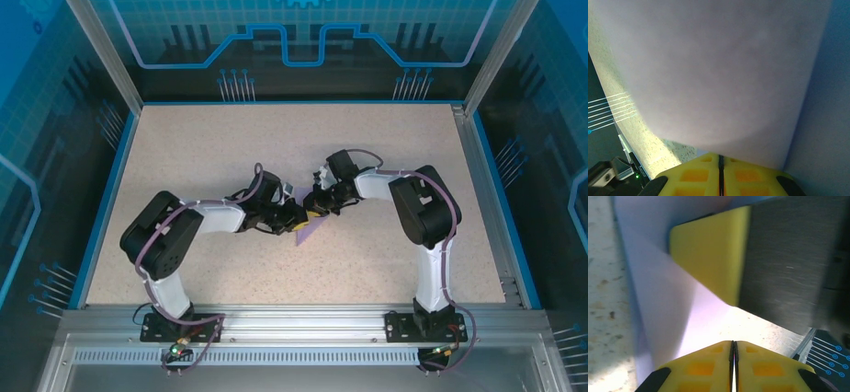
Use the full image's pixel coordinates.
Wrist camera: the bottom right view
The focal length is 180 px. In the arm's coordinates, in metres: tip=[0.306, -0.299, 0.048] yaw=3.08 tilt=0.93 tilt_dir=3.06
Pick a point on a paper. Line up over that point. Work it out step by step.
Paper: pixel (649, 279)
Where the gripper would land: (690, 322)
Offset right in the picture ≈ -0.018 m
Offset up in the picture ≈ 0.038 m
Picture right, in the arm's axes = (cos(yaw), sin(yaw)) = (cos(3.08), sin(3.08)) = (-0.998, 0.062)
Picture up, in the arm's axes = (-sin(yaw), cos(yaw)) = (-0.062, -0.998)
Move = offset right * picture right + offset up * picture up = -0.018 * (-0.998, 0.062) + 0.038 * (-0.062, -0.998) = (0.016, -0.039) m
New position = tip + move = (0.306, -0.299) + (0.016, -0.039) = (0.322, -0.338) m
Length of the move = sqrt(0.016^2 + (-0.039)^2) = 0.042 m
Lined up before the move (within 0.02 m)? 0.042 >= 0.02, so no
